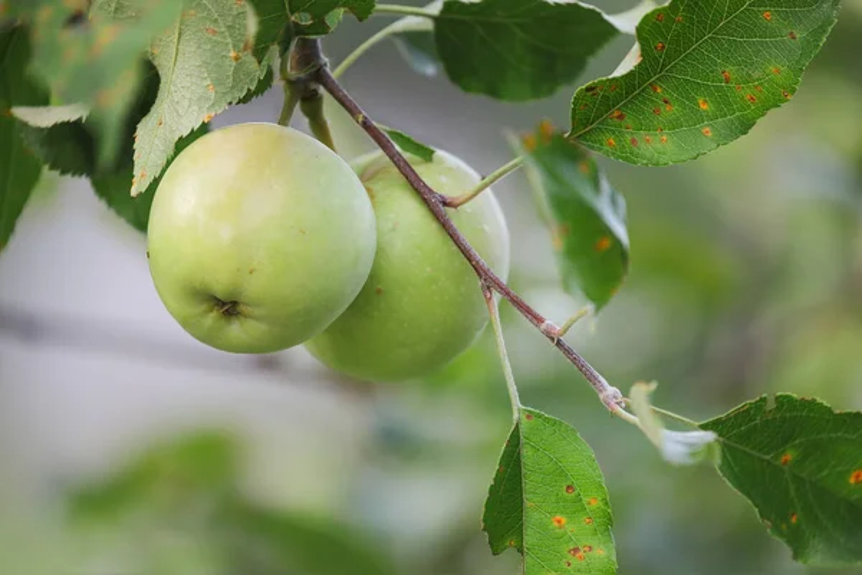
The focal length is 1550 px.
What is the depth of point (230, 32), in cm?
40.3
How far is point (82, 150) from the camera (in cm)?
47.5
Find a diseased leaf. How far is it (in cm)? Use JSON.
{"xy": [579, 216], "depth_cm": 39.6}
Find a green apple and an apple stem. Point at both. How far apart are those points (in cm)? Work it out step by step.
Green apple: pixel (415, 278), depth ≈ 46.3 cm
Apple stem: pixel (459, 237), depth ≈ 44.4 cm
Difference across the image ≈ 1.7 cm
Depth difference = 46.3 - 44.4 = 1.9 cm
Straight-line distance = √(difference across the image² + depth difference²) = √(1.7² + 1.9²) = 2.5 cm
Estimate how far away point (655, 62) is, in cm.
43.8
